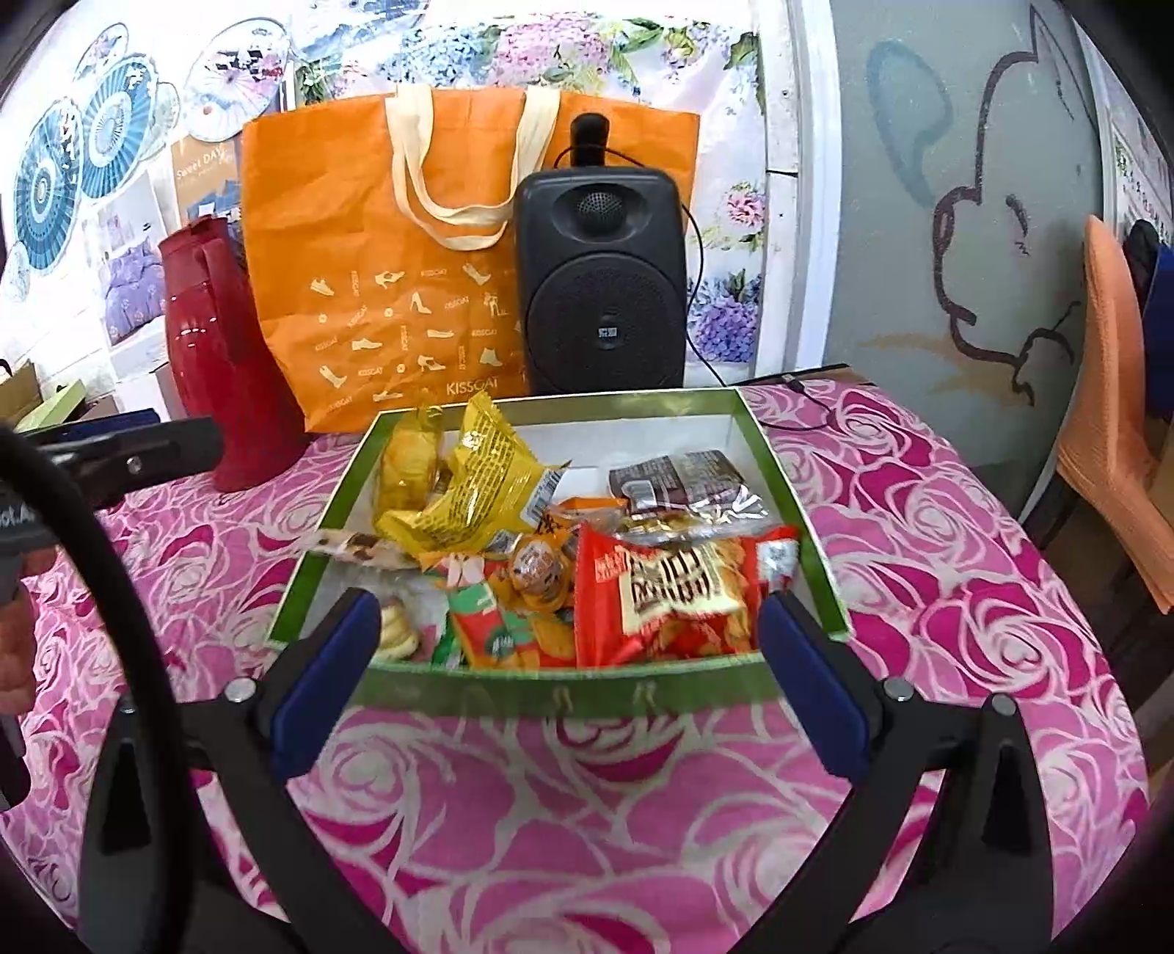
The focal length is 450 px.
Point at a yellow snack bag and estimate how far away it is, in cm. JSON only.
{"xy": [499, 492], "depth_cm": 23.9}
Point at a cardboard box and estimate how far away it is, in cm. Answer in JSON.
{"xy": [596, 432], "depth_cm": 34.2}
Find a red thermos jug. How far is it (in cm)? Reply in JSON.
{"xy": [226, 372], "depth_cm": 35.3}
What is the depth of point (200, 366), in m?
0.342
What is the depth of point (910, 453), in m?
0.341
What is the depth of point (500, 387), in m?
0.441
